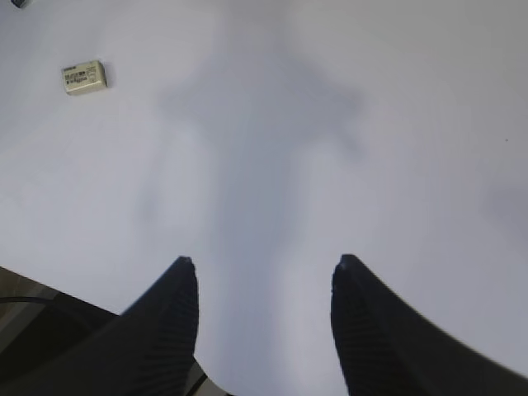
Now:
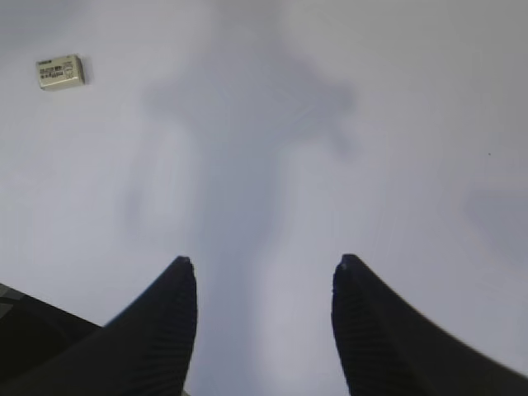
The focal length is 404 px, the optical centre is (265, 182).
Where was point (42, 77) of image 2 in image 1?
[67, 82]
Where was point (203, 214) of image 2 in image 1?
[224, 210]
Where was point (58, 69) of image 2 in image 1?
[82, 74]
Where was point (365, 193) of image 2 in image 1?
[383, 184]
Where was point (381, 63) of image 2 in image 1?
[396, 54]
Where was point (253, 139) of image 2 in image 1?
[271, 134]
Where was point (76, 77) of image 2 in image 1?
[99, 81]
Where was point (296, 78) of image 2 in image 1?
[311, 73]
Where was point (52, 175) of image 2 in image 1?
[79, 176]
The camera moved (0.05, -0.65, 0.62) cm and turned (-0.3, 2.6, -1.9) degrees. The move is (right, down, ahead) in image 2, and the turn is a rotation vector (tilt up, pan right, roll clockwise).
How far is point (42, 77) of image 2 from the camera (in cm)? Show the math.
In image 1: (67, 82)
Lens distortion: small
Without the rotation = (67, 82) rotated by (0.3, -2.6, 1.9) degrees = (47, 70)
Parallax in y = 70 - 77 = -7 px, too small to triangulate
Depth by eye ≈ 32.7 cm
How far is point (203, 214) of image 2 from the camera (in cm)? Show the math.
In image 1: (224, 210)
Lens distortion: small
Without the rotation = (224, 210) rotated by (0.3, -2.6, 1.9) degrees = (205, 206)
Parallax in y = 206 - 214 = -8 px, too small to triangulate
Depth by eye ≈ 33.5 cm
